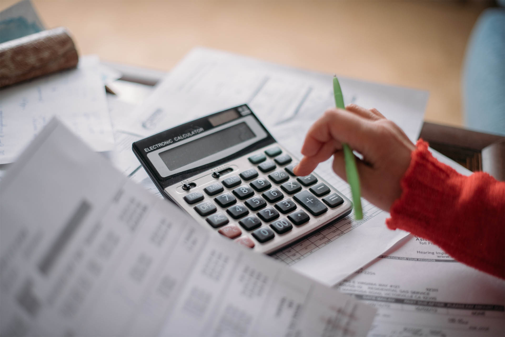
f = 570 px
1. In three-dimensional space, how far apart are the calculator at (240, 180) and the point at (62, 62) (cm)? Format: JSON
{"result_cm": 28.5}
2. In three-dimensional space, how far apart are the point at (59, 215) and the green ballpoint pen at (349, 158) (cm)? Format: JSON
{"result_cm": 21.8}
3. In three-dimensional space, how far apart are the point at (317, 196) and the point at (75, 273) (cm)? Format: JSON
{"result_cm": 22.6}
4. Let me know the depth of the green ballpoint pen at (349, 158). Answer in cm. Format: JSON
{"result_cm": 44.6}
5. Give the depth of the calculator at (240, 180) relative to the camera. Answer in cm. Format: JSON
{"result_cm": 51.6}
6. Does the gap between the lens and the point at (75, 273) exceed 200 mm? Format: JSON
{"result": true}
